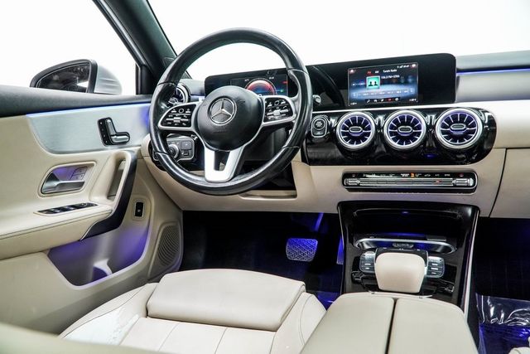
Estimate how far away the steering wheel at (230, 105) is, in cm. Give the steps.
Endpoints: (230, 29), (230, 195)
Real span ~ 36.1 cm
Span in pixels = 195 - 29 = 166 px
Focal length ~ 400 px
Distance = focal length * real span / span in pixels = 400 * 36.1 / 166 = 87.0 cm
